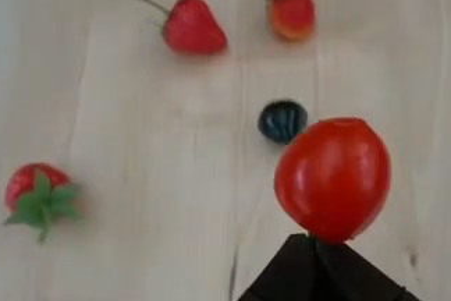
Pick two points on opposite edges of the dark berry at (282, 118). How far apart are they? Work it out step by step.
Actual size ≈ 2.4 cm
Opposite edges: (265, 136), (298, 104)
Size in pixels = √((298 − 265)² + (136 − 104)²) = 46 px
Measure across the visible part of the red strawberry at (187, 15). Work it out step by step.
Actual size ≈ 3.0 cm
Opposite edges: (161, 34), (205, 4)
Size in pixels = √((205 − 161)² + (34 − 4)²) = 53 px
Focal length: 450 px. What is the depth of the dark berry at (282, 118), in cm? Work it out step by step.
Depth = focal length × actual size / size in pixels = 450 × 2.4 / 46 = 23.5 cm
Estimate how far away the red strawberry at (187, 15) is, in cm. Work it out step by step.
Depth = focal length × actual size / size in pixels = 450 × 3.0 / 53 = 25.5 cm
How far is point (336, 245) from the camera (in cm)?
9.5
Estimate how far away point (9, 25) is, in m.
0.296
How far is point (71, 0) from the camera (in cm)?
29.6
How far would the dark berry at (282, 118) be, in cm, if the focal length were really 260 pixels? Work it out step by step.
Depth = focal length × actual size / size in pixels = 260 × 2.4 / 46 = 13.6 cm
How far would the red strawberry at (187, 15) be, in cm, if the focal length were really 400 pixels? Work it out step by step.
Depth = focal length × actual size / size in pixels = 400 × 3.0 / 53 = 22.6 cm
